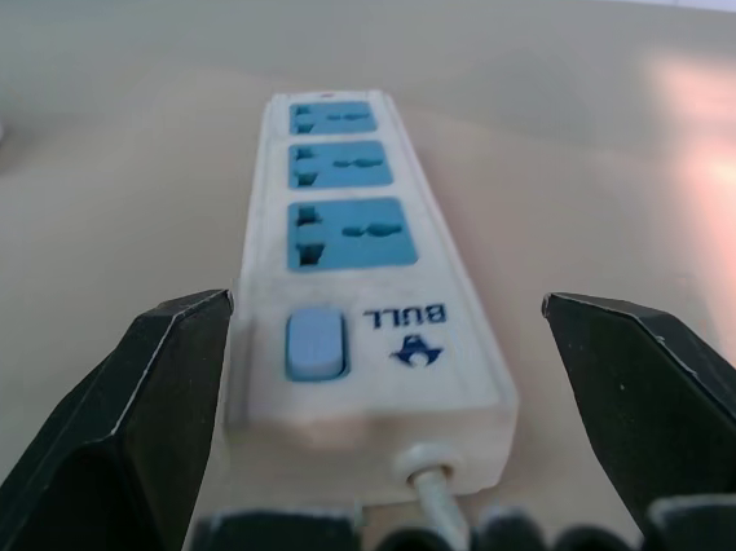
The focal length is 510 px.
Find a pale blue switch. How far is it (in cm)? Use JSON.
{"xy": [316, 331], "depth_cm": 10.8}
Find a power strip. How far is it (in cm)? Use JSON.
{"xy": [370, 380], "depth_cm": 10.0}
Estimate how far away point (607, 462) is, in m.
0.082
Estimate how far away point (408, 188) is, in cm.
16.4
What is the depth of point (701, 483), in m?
0.062
